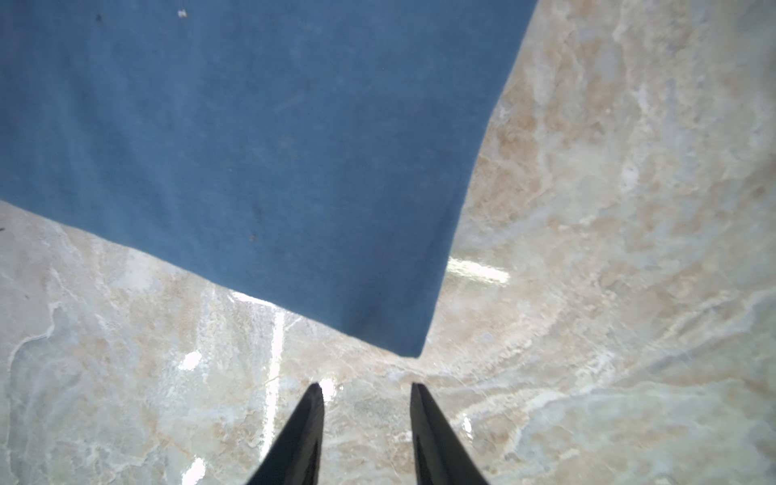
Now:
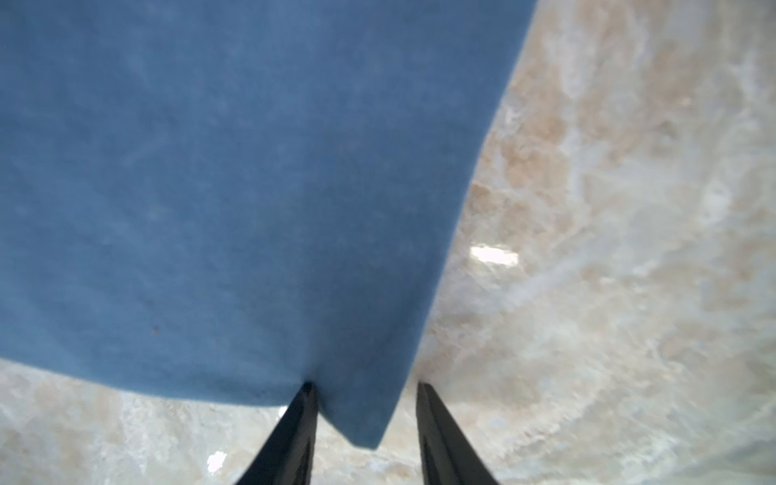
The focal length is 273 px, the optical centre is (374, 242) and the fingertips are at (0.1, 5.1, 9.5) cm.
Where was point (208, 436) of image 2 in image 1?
[264, 347]
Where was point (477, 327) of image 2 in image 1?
[475, 259]
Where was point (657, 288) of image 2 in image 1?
[595, 234]
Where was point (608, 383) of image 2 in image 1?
[565, 306]
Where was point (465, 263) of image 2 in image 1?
[470, 210]
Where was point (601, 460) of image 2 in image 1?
[561, 371]
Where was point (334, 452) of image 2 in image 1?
[362, 362]
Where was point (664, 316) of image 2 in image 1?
[601, 255]
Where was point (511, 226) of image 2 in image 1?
[501, 185]
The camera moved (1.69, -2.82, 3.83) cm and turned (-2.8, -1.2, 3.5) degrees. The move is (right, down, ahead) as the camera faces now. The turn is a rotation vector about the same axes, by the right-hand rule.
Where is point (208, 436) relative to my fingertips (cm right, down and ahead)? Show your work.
Match in image 1: (264, 347)
Lens distortion: small
With the camera's turn undone = (264, 347) rotated by (2.8, 1.2, -3.5) degrees = (278, 337)
Shift in y = 337 - 436 = -99 px
Pixels from centre = 337 - 242 = 95 px
Depth = (focal length * move down - pixels from centre * move ahead) / shift = (273 * (-2.82) - 95 * 3.83) / (-99) = (-769.86 - 363.85) / (-99) = -1133.71 / (-99) = 11.5 cm
Right of the camera: about -7.0 cm
Down from the camera: about 7.7 cm
Offset = (right, down, depth) - fingertips = (-7.0, 7.7, 11.5) - (0.1, 5.1, 9.5) = (-7.1, 2.6, 2.0) cm
Is that point where the fingertips would close? no
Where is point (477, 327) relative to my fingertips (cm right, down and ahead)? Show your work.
Match in image 1: (475, 259)
Lens distortion: small
With the camera's turn undone = (475, 259) rotated by (2.8, 1.2, -3.5) degrees = (482, 239)
Shift in y = 239 - 327 = -88 px
Pixels from centre = 239 - 242 = -3 px
Depth = (focal length * move down - pixels from centre * move ahead) / shift = (273 * (-2.82) - (-3) * 3.83) / (-88) = (-769.86 - (-11.49)) / (-88) = -758.37 / (-88) = 8.6 cm
Right of the camera: about 3.3 cm
Down from the camera: about 2.5 cm
Offset = (right, down, depth) - fingertips = (3.3, 2.5, 8.6) - (0.1, 5.1, 9.5) = (3.2, -2.6, -0.9) cm
Is that point where the fingertips would close? no
